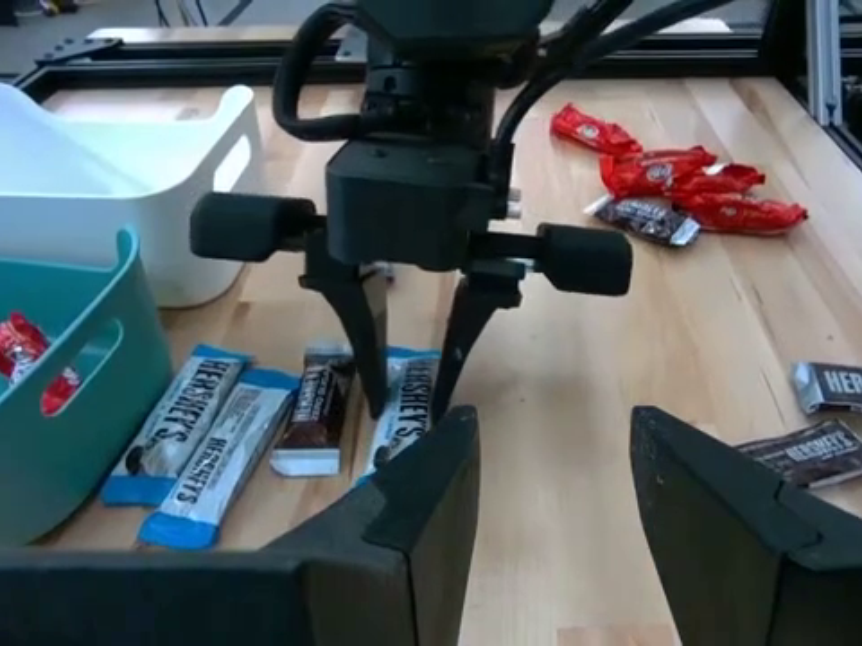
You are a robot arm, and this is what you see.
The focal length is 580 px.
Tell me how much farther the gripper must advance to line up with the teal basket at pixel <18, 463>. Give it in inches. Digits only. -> 3.3
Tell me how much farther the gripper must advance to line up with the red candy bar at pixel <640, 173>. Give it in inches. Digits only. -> 13.2
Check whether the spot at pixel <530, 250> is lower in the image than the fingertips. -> no
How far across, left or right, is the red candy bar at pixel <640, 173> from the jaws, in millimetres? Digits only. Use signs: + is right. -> +86
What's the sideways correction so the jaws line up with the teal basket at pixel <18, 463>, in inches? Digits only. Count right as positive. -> -7.4
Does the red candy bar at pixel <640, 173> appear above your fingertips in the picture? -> yes
